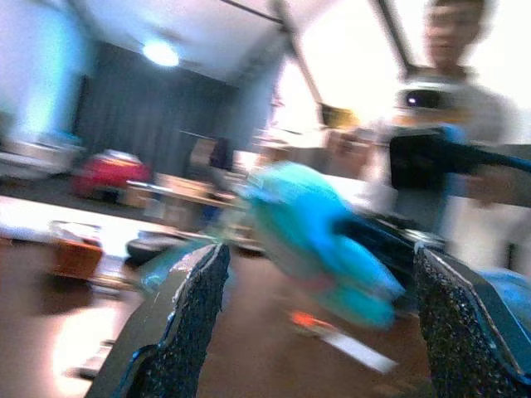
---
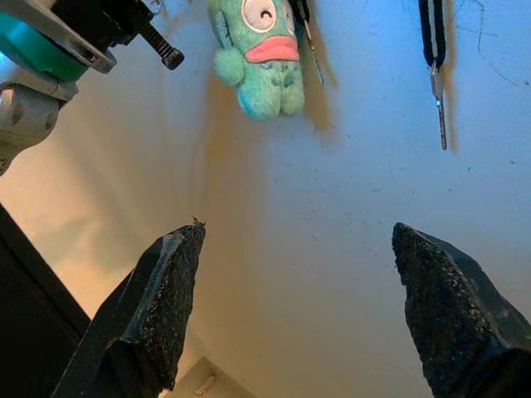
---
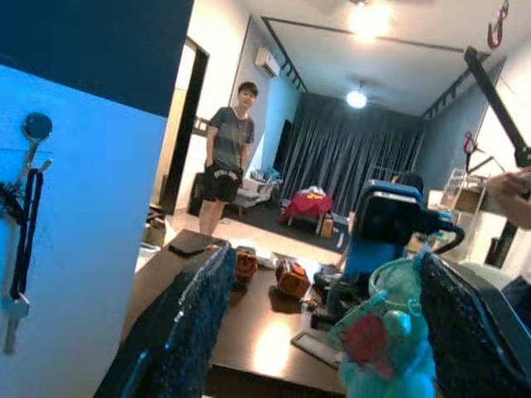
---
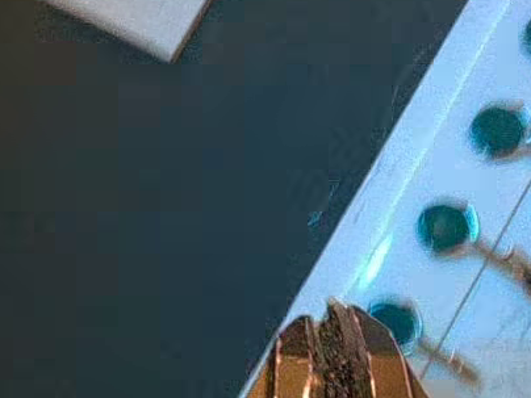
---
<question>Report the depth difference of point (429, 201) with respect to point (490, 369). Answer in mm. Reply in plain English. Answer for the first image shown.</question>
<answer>Point (429, 201) sits 165 mm further back.</answer>
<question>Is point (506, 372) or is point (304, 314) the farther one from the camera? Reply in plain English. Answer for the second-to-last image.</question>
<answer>Point (304, 314) lies farther out.</answer>
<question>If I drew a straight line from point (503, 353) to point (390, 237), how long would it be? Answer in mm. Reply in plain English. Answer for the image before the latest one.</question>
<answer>204 mm or so.</answer>
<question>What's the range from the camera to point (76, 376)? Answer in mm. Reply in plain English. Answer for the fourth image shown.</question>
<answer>Close to 234 mm.</answer>
